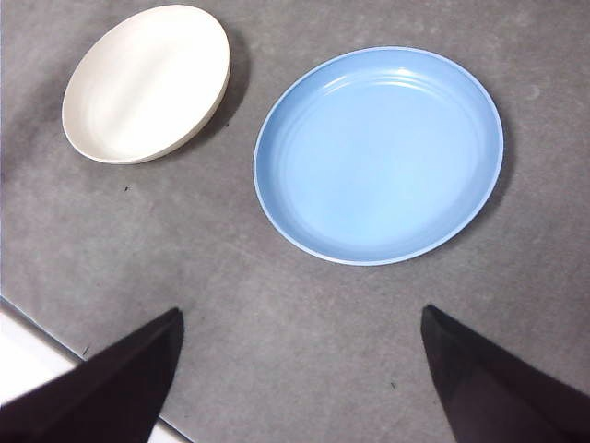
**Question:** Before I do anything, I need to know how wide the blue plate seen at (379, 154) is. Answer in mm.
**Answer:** 199 mm

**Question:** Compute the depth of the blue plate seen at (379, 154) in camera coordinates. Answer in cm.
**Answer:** 35.7 cm

